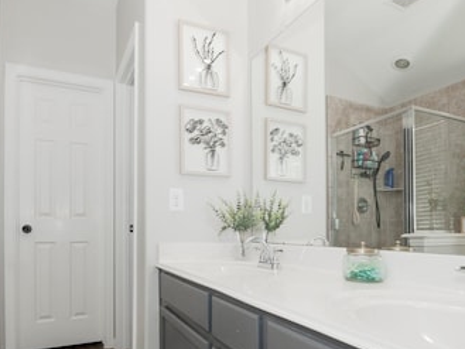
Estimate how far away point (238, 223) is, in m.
1.988
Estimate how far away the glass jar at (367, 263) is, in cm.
122.2
